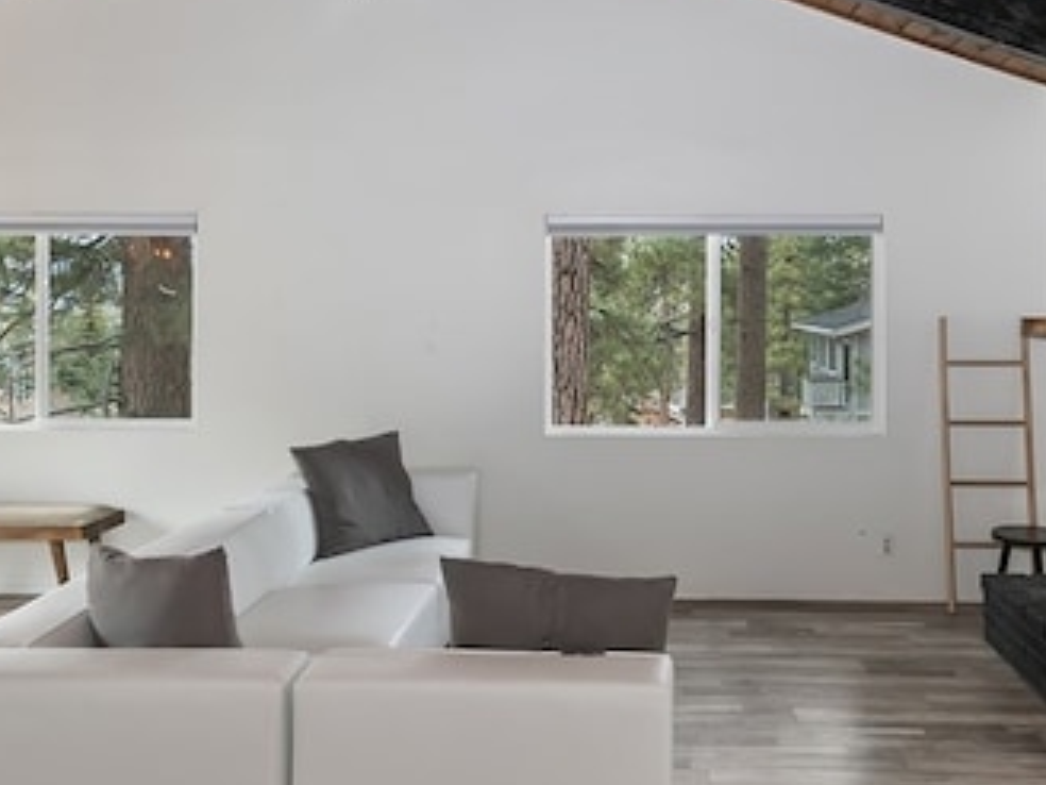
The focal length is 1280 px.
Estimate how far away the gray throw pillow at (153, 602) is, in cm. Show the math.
Endpoints: (85, 597), (232, 601)
Actual size ≈ 37.2 cm
Apparent size = √((232 - 85)² + (601 - 597)²) = 147 px
Depth = focal length · actual size / apparent size = 1280 · 37.2 / 147 = 323.9 cm
